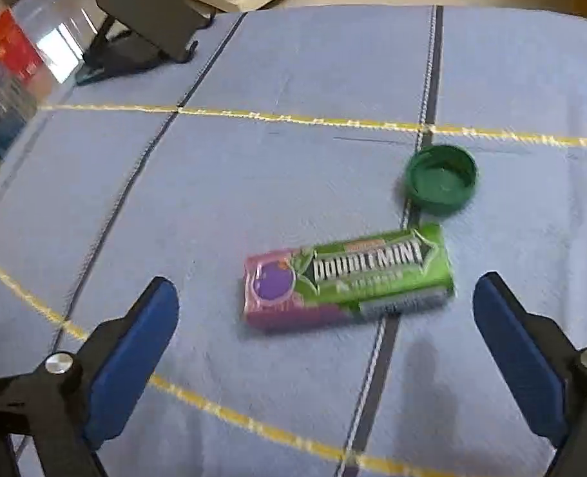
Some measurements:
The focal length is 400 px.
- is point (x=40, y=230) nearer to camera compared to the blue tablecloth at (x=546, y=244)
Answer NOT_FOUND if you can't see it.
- no
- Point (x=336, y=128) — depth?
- Approximately 21.6 centimetres.
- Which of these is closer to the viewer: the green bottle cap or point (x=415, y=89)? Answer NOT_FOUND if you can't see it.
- Looks like the green bottle cap.
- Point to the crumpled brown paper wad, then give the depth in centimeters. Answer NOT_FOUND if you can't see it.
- NOT_FOUND
